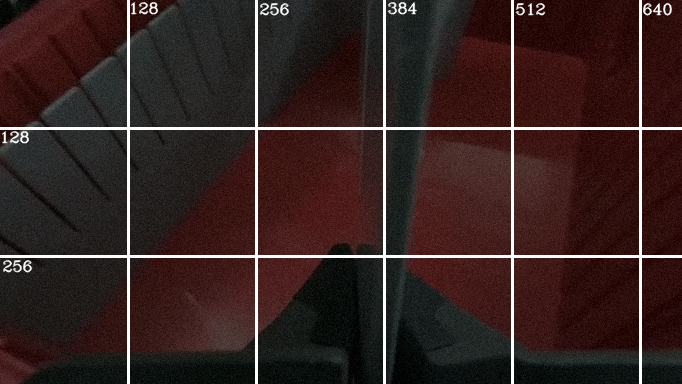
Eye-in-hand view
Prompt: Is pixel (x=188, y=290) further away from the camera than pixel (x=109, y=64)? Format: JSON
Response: {"result": true}

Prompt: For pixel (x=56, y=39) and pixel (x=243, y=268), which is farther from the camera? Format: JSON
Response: {"result": "pixel (x=243, y=268)"}

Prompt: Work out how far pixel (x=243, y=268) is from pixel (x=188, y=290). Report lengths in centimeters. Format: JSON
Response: {"result_cm": 3.6}

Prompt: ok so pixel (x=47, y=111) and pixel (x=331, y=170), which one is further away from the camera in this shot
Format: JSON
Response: {"result": "pixel (x=331, y=170)"}

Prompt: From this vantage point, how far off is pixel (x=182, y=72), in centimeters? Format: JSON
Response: {"result_cm": 24.4}

